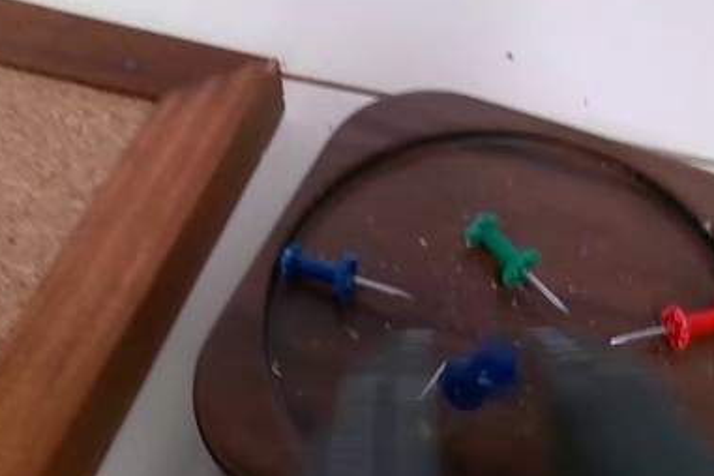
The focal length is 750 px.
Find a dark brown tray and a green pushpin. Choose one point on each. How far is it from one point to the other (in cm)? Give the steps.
Dark brown tray: at (639, 231), depth ≈ 14.9 cm
Green pushpin: at (486, 235), depth ≈ 14.5 cm
Offset across the image ≈ 3.2 cm
Depth offset = 14.9 − 14.5 = 0.4 cm
Total distance = √(offset across the image² + depth offset²) = √(3.2² + 0.4²) = 3.2 cm
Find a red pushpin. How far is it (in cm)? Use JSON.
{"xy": [681, 328], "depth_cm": 13.4}
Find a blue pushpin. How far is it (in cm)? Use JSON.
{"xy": [469, 381], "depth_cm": 11.8}
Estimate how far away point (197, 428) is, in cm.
13.0
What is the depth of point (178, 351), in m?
0.139
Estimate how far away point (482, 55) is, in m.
0.187
